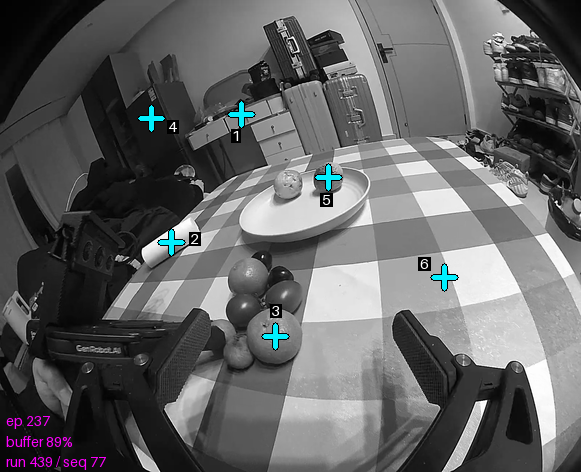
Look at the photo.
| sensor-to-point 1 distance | 157.0 cm |
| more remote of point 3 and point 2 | point 2 |
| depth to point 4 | 154.4 cm |
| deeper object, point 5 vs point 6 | point 5 |
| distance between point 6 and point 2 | 41.3 cm |
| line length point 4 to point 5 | 229.2 cm |
